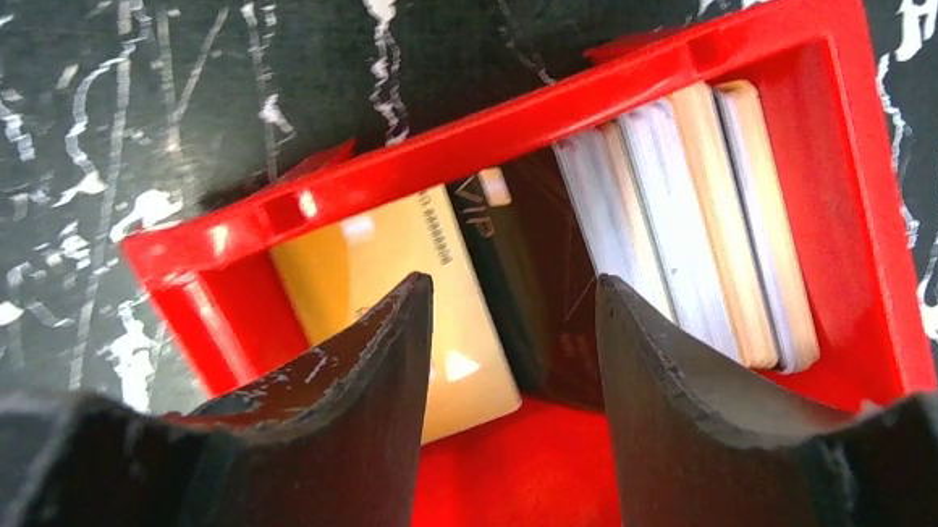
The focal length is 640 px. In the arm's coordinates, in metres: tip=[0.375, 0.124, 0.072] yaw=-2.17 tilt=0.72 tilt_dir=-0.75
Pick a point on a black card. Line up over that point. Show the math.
Black card: pixel (526, 275)
Going straight down, the gripper lands at: (499, 251)
Offset right in the image ≈ 0.008 m
Offset up in the image ≈ -0.008 m
Image right, in the arm's axes = (cos(yaw), sin(yaw)) = (cos(-2.17), sin(-2.17)) = (-0.564, -0.826)
Image up, in the arm's axes = (-sin(yaw), cos(yaw)) = (0.826, -0.564)
Move = offset right × image right + offset up × image up = 0.008 × (-0.564, -0.826) + (-0.008) × (0.826, -0.564) = (-0.011, -0.002) m
Target = tip + move = (0.375, 0.124) + (-0.011, -0.002) = (0.364, 0.122) m
Length of the move = √((-0.011)² + (-0.002)²) = 0.011 m
Lined up to begin with (within 0.02 m)? 0.011 < 0.02, so yes
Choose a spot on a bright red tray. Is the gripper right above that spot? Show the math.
Bright red tray: pixel (534, 123)
Going straight down, the gripper lands at: (499, 251)
Offset right in the image ≈ 0.002 m
Offset up in the image ≈ 0.040 m
Image right, in the arm's axes = (cos(yaw), sin(yaw)) = (cos(-2.17), sin(-2.17)) = (-0.564, -0.826)
Image up, in the arm's axes = (-sin(yaw), cos(yaw)) = (0.826, -0.564)
Move = offset right × image right + offset up × image up = 0.002 × (-0.564, -0.826) + 0.040 × (0.826, -0.564) = (0.032, -0.024) m
Target = tip + move = (0.375, 0.124) + (0.032, -0.024) = (0.407, 0.100) m
Length of the move = √(0.032² + (-0.024)²) = 0.040 m
Lined up (within 0.02 m)? 0.040 ≥ 0.02, so no
